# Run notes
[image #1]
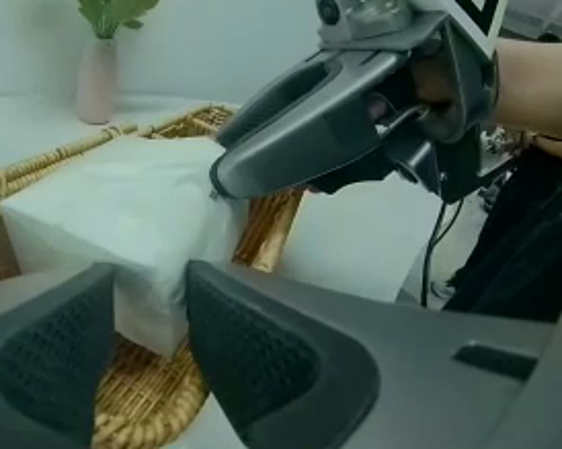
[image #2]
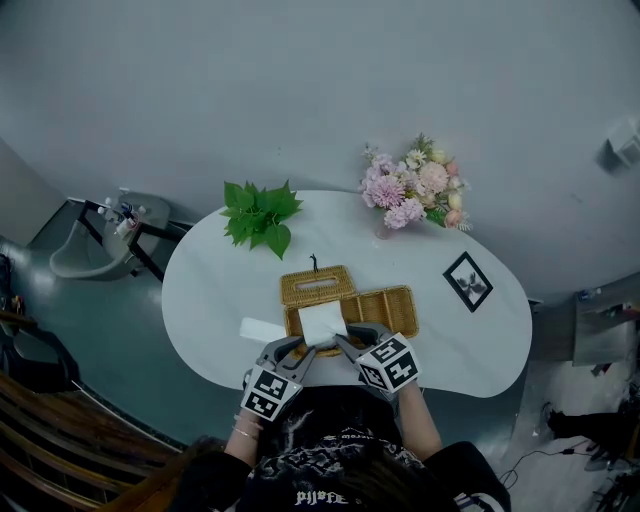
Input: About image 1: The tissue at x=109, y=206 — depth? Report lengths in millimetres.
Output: ~106mm
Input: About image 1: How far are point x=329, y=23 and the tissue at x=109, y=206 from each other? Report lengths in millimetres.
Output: ~172mm
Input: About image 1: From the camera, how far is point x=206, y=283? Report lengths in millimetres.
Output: ~100mm
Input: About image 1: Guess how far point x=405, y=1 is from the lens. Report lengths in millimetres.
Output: ~136mm
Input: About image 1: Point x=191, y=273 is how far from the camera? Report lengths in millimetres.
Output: ~105mm
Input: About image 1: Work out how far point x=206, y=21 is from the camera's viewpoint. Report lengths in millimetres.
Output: ~549mm
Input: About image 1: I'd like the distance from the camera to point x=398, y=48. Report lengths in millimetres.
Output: ~132mm
